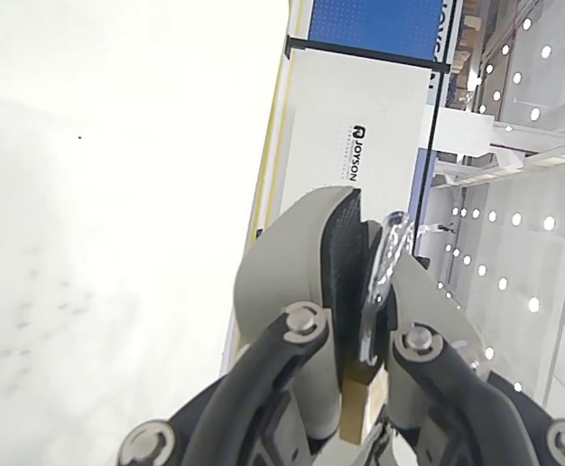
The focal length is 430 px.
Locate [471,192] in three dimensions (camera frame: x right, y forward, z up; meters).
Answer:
(5.000, 10.847, 1.082)

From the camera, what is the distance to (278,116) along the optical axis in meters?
3.138

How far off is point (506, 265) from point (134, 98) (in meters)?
11.352

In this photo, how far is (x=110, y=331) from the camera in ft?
1.131

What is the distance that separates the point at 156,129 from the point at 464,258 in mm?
12132

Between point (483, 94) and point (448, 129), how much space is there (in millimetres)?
1761

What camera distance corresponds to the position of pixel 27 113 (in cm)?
22.5

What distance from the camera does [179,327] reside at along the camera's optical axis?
1.572 ft

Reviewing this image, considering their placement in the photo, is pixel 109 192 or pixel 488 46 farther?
pixel 488 46

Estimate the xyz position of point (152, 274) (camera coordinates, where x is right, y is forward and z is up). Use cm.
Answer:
(-10.8, 38.9, -3.5)

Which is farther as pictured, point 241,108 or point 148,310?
point 241,108

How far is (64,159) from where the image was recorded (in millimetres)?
257

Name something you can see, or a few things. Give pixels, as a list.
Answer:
- lock [360, 401]

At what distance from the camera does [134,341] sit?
387 mm

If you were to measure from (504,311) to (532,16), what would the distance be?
707.2 cm

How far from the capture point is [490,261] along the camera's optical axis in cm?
1050.2

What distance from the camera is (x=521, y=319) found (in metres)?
9.383

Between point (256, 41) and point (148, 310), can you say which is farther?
point (256, 41)
